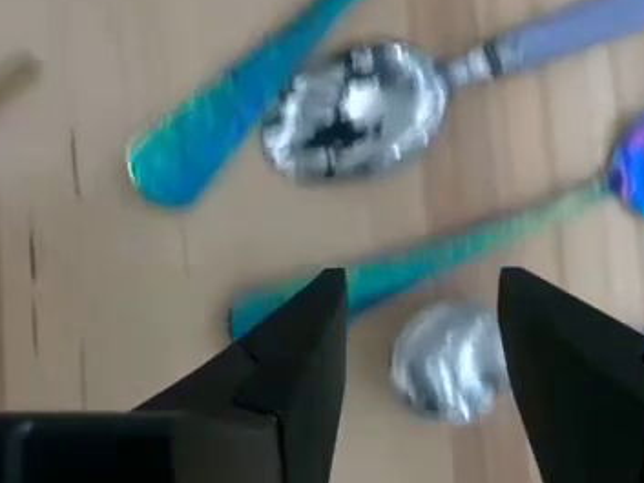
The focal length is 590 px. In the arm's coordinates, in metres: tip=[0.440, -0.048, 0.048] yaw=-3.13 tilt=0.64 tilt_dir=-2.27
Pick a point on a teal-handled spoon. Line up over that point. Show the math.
Teal-handled spoon: pixel (526, 217)
Going straight down, the gripper lands at: (328, 277)
Gap right in the image ≈ 0.066 m
Gap up in the image ≈ 0.017 m
Image right, in the arm's axes = (cos(yaw), sin(yaw)) = (cos(-3.13), sin(-3.13)) = (-1.000, -0.012)
Image up, in the arm's axes = (-sin(yaw), cos(yaw)) = (0.012, -1.000)
Move = gap right × image right + gap up × image up = 0.066 × (-1.000, -0.012) + 0.017 × (0.012, -1.000) = (-0.066, -0.018) m
Target = tip + move = (0.440, -0.048) + (-0.066, -0.018) = (0.374, -0.066) m
Length of the move = √((-0.066)² + (-0.018)²) = 0.068 m
Lined up to begin with (within 0.02 m)? 0.068 ≥ 0.02, so no
